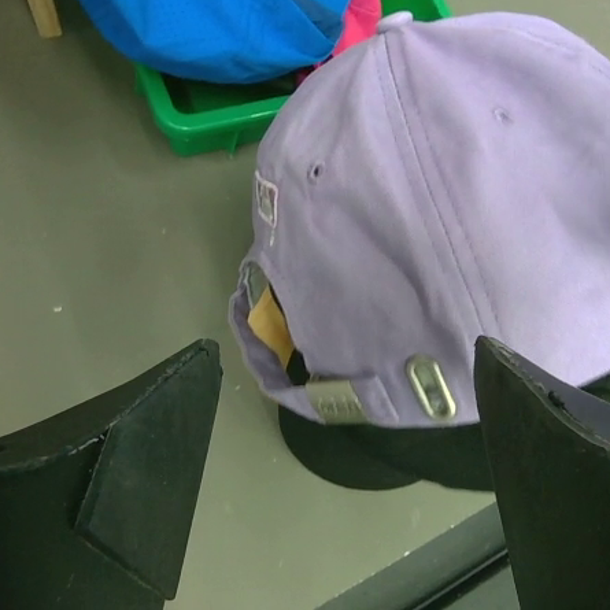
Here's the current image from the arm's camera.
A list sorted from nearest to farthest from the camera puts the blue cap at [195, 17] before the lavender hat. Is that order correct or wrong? Wrong
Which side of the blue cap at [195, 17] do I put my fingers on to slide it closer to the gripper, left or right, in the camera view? Left
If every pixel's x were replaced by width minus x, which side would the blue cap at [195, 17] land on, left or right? Right
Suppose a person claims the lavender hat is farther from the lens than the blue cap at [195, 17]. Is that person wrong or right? Wrong
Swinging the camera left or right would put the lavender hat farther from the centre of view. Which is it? Left
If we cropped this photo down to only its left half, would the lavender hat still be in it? No
